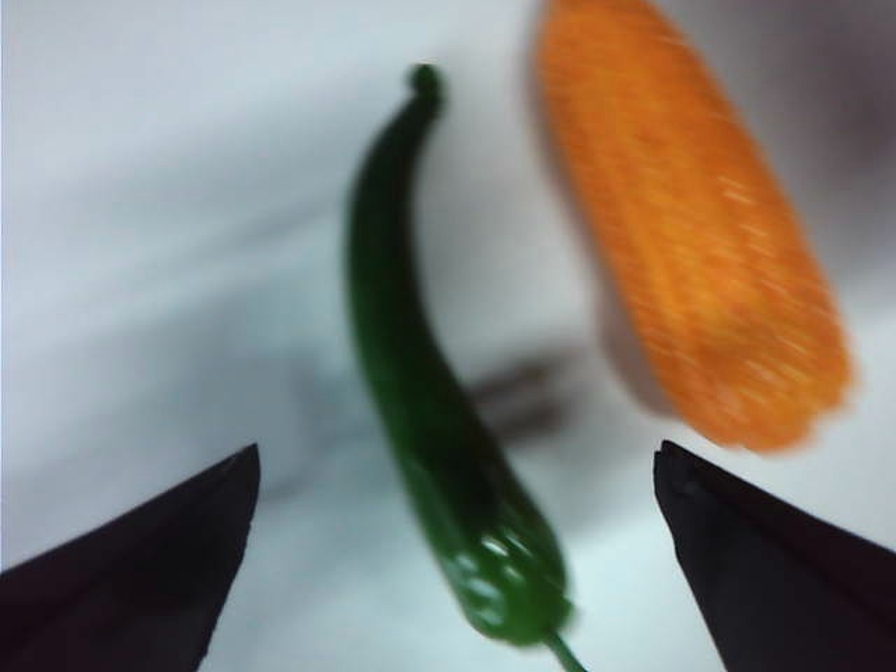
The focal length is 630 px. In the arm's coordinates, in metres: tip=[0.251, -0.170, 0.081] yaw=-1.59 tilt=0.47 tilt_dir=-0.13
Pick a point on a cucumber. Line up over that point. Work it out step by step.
Cucumber: at (434, 406)
Where the gripper would land: (454, 457)
Gap right in the image ≈ -0.005 m
Gap up in the image ≈ 0.012 m
Image right, in the arm's axes = (cos(yaw), sin(yaw)) = (cos(-1.59), sin(-1.59)) = (-0.019, -1.000)
Image up, in the arm's axes = (-sin(yaw), cos(yaw)) = (1.000, -0.019)
Move = gap right × image right + gap up × image up = -0.005 × (-0.019, -1.000) + 0.012 × (1.000, -0.019) = (0.012, 0.005) m
Goal = tip + move = (0.251, -0.170) + (0.012, 0.005) = (0.263, -0.165) m
Distance to move = √(0.012² + 0.005²) = 0.013 m
Lined up to begin with (within 0.02 m)? 0.013 < 0.02, so yes
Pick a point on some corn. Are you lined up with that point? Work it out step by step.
Corn: at (693, 240)
Where the gripper would land: (454, 457)
Gap right in the image ≈ 0.058 m
Gap up in the image ≈ 0.052 m
Image right, in the arm's axes = (cos(yaw), sin(yaw)) = (cos(-1.59), sin(-1.59)) = (-0.019, -1.000)
Image up, in the arm's axes = (-sin(yaw), cos(yaw)) = (1.000, -0.019)
Move = gap right × image right + gap up × image up = 0.058 × (-0.019, -1.000) + 0.052 × (1.000, -0.019) = (0.051, -0.059) m
Goal = tip + move = (0.251, -0.170) + (0.051, -0.059) = (0.302, -0.229) m
Distance to move = √(0.051² + (-0.059)²) = 0.078 m
Lined up (within 0.02 m)? 0.078 ≥ 0.02, so no
